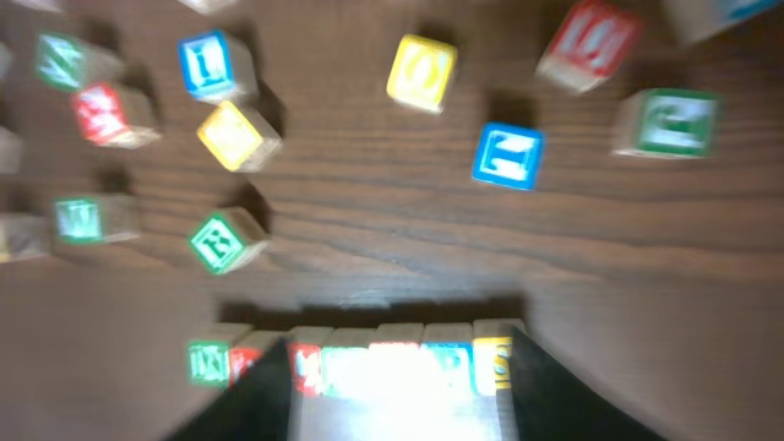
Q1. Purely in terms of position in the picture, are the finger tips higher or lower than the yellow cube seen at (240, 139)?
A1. lower

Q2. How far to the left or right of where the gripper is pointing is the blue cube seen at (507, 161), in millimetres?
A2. right by 61 mm

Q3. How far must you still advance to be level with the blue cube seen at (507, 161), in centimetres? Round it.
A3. 13 cm

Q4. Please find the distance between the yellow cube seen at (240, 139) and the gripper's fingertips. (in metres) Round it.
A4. 0.18 m

